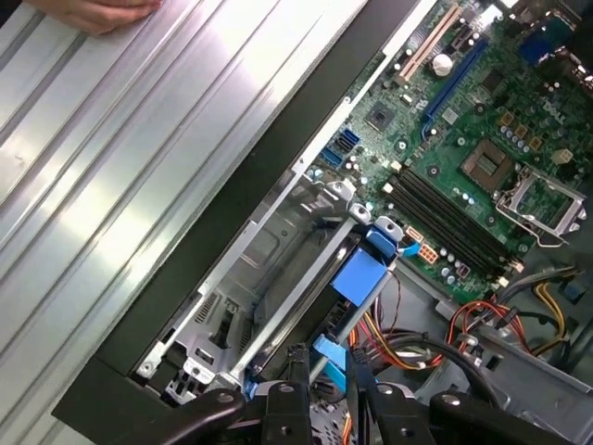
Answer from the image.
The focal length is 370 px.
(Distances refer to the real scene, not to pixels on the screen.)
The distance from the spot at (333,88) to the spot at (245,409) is 0.15 meters.
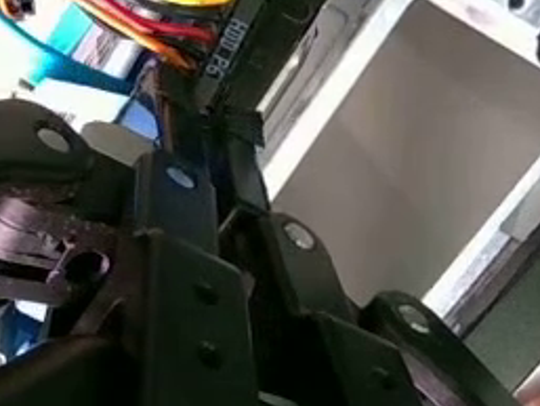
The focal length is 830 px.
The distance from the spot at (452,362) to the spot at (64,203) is 0.06 meters.
